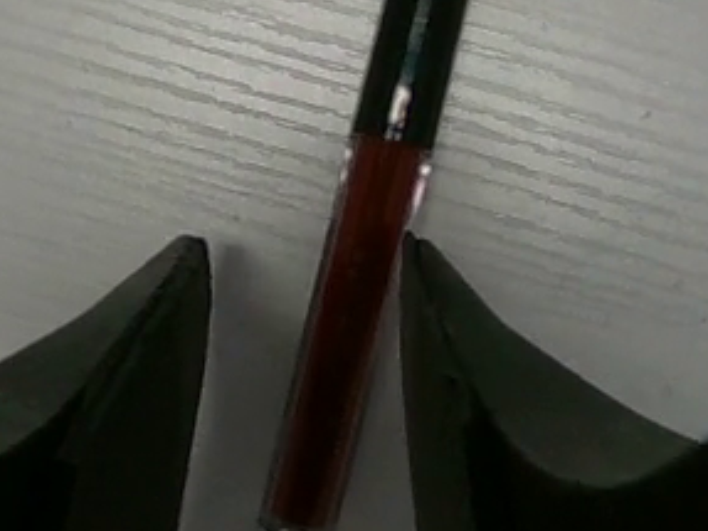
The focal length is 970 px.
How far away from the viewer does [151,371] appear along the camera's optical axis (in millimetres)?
95

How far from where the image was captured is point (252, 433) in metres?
0.163

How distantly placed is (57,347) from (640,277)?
0.097 metres

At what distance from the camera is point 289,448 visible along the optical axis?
15.9 cm

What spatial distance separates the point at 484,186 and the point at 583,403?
0.074m

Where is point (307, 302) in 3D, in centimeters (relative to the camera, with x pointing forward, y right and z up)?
(16.1, -0.8, -0.6)

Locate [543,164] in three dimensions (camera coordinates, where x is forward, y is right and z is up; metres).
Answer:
(0.158, 0.031, 0.017)

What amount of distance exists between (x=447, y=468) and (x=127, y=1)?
11.5 cm

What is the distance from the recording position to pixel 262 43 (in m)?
0.158

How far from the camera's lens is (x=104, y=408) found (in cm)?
8.7

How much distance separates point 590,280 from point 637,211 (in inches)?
0.54

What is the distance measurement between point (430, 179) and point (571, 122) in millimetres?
25

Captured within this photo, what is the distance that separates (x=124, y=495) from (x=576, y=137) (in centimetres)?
10.2

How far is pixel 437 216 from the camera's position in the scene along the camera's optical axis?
15.9cm

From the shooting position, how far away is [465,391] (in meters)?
0.091

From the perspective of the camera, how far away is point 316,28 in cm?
15.7

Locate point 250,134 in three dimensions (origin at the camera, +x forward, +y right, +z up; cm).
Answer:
(15.9, -1.7, 2.2)

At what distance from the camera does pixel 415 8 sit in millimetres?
151
